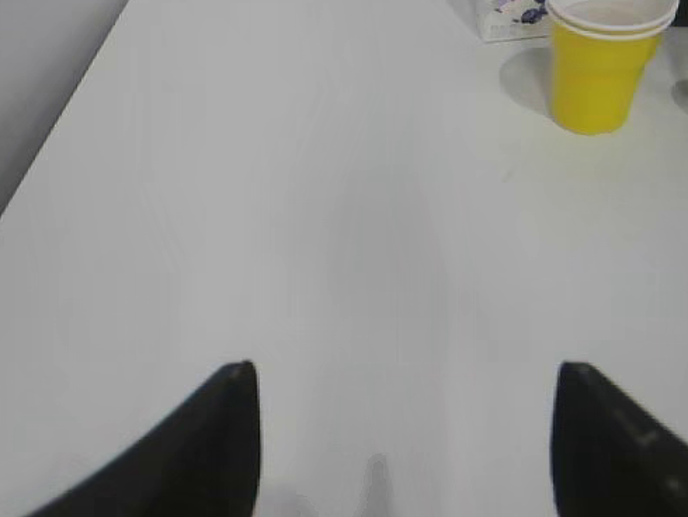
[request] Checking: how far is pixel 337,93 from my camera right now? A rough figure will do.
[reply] 48 cm.
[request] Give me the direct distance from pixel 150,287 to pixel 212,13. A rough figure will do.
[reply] 28 cm.
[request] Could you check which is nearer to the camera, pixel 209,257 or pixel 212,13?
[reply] Pixel 209,257.
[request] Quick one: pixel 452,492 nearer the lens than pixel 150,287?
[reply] Yes.
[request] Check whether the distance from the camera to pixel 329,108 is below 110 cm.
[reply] Yes.
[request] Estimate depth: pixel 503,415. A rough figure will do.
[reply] 31 cm.
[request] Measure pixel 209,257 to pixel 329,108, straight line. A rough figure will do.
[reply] 14 cm.
